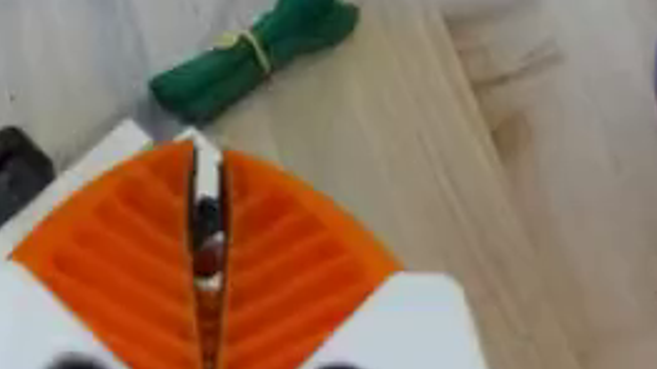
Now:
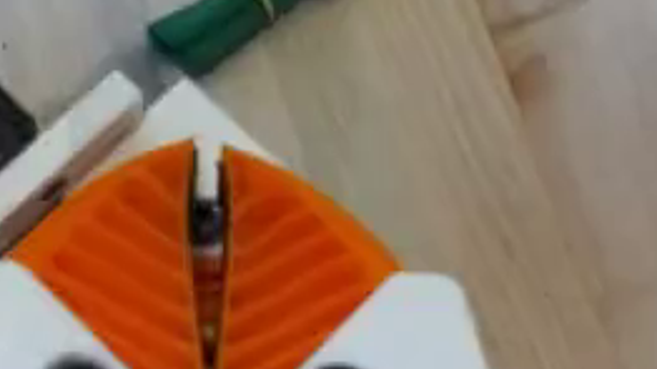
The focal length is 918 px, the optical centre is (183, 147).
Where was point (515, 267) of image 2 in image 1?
[498, 313]
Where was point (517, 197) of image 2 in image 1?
[500, 245]
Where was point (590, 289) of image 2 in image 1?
[570, 335]
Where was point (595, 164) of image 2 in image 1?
[573, 215]
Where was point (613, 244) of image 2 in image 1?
[591, 292]
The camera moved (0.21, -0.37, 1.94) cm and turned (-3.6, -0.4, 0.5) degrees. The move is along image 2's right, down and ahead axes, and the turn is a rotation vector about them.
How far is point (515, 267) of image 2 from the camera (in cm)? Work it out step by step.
Same point in image 1: (498, 313)
Lens distortion: small
Corrected for the turn = (498, 313) rotated by (3.6, 0.4, -0.5) degrees = (503, 252)
Parallax in y = 252 - 267 = -15 px
Pixels from centre = 252 - 147 = 105 px
Depth = (focal length × move down - pixels from centre × move ahead) / parallax = (918 × (-0.37) - 105 × 1.94) / (-15) = (-339.66 - 203.7) / (-15) = -543.36 / (-15) = 36.2 cm
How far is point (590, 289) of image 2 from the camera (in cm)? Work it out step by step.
Same point in image 1: (570, 335)
Lens distortion: small
Corrected for the turn = (570, 335) rotated by (3.6, 0.4, -0.5) degrees = (575, 273)
Parallax in y = 273 - 289 = -16 px
Pixels from centre = 273 - 147 = 126 px
Depth = (focal length × move down - pixels from centre × move ahead) / parallax = (918 × (-0.37) - 126 × 1.94) / (-16) = (-339.66 - 244.44) / (-16) = -584.1 / (-16) = 36.5 cm
